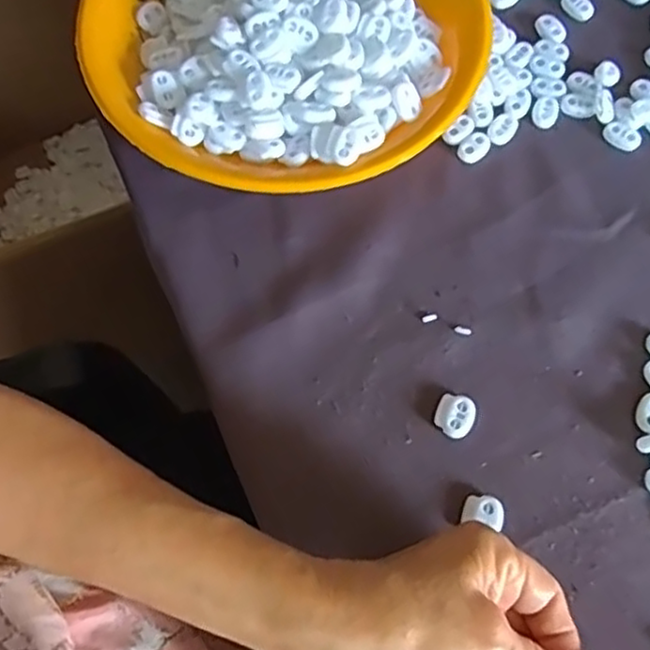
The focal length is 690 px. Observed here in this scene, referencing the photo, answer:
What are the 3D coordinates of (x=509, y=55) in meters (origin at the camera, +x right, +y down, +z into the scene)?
(0.120, -0.175, 0.445)

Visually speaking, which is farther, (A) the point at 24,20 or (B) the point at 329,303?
(A) the point at 24,20

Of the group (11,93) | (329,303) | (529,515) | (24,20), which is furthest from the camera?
(11,93)

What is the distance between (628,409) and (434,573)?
6.25 inches

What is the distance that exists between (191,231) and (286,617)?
0.229m

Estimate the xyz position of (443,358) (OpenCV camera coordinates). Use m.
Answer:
(0.065, 0.018, 0.375)

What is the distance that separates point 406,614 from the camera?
0.254 m

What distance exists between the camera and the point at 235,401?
0.368 m

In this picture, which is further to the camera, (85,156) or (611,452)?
(85,156)

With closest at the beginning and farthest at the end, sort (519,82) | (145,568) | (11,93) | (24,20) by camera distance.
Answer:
(145,568)
(519,82)
(24,20)
(11,93)

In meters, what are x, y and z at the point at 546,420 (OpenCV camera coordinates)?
(0.116, 0.050, 0.363)

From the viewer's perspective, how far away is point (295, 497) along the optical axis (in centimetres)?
34.8

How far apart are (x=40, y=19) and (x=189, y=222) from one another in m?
0.612

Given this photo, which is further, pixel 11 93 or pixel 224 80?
pixel 11 93

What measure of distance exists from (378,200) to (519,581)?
22.2cm

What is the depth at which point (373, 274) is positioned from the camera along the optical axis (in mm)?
391

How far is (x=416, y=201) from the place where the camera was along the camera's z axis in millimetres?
409

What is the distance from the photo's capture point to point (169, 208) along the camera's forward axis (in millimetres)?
411

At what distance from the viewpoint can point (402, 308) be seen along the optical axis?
0.386 metres

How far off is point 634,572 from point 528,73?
0.992ft

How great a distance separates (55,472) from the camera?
0.290m

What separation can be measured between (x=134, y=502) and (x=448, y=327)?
18.9cm

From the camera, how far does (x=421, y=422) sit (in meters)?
0.361
